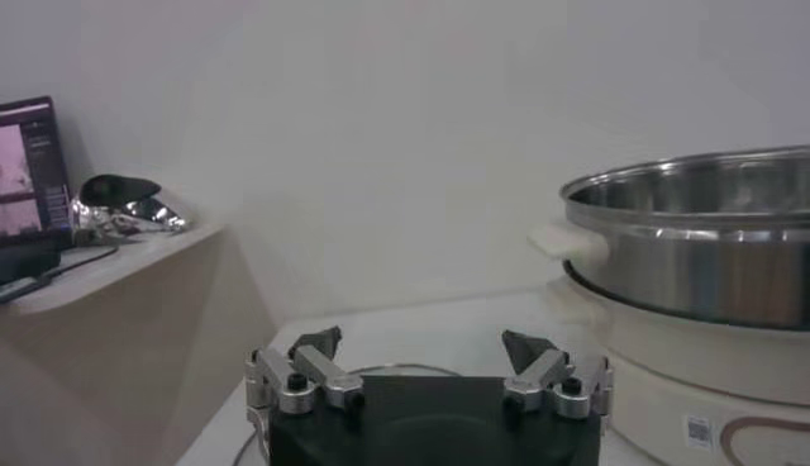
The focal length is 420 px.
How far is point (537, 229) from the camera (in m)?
0.39
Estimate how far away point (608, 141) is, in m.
0.67
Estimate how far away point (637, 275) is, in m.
0.31
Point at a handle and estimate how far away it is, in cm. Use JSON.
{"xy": [563, 239], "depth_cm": 35.3}
